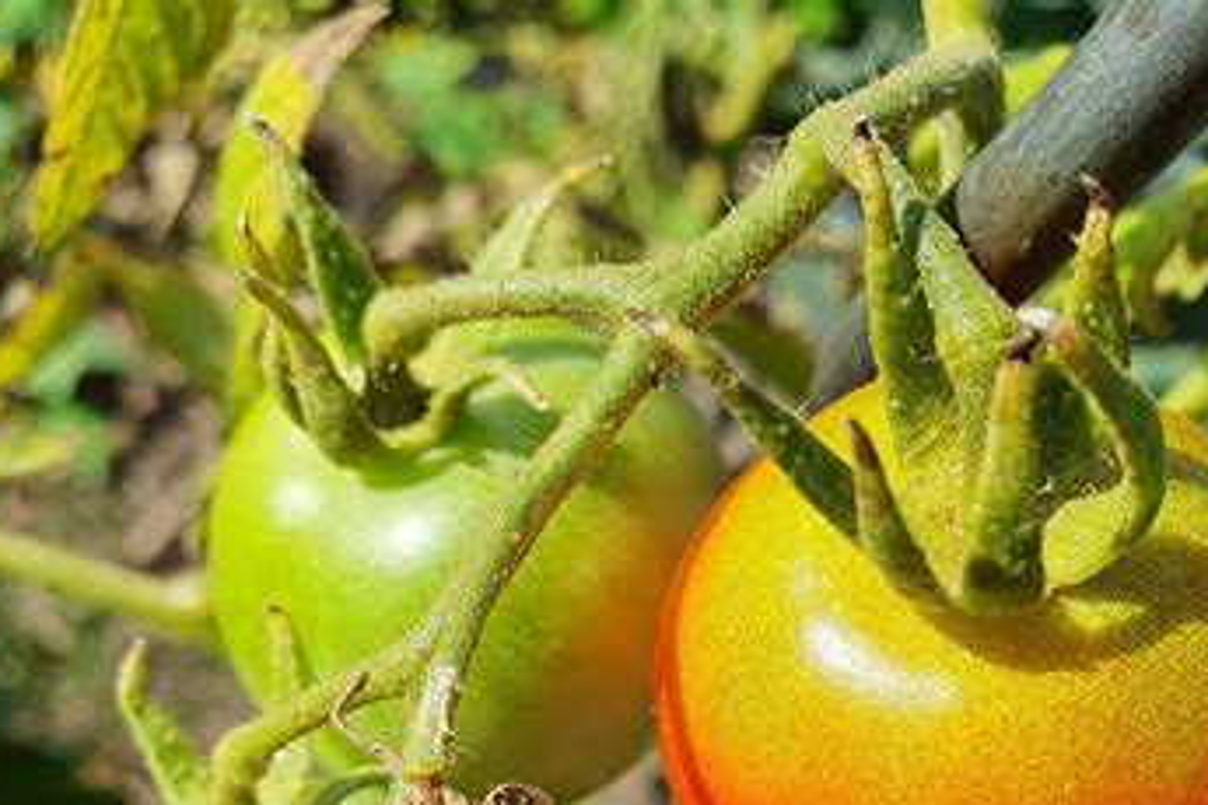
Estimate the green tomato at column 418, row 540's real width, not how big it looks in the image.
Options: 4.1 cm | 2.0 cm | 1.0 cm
4.1 cm

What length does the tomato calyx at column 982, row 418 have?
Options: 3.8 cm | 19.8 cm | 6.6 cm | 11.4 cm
3.8 cm

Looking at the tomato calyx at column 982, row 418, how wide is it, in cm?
2.7 cm

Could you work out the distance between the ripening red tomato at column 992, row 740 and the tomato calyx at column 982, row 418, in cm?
2.5 cm

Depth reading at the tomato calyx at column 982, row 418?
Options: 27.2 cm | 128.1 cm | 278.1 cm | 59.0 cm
27.2 cm

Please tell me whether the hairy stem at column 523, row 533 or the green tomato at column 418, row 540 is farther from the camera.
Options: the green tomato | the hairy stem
the green tomato

